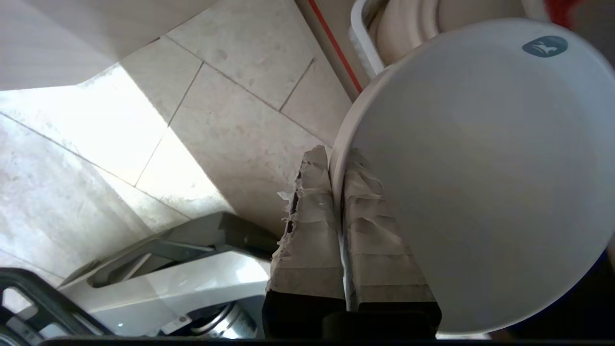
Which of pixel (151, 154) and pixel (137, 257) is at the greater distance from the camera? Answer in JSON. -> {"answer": "pixel (151, 154)"}
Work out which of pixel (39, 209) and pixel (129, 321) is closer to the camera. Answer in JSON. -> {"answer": "pixel (129, 321)"}
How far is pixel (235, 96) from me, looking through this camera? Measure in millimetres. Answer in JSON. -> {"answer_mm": 670}
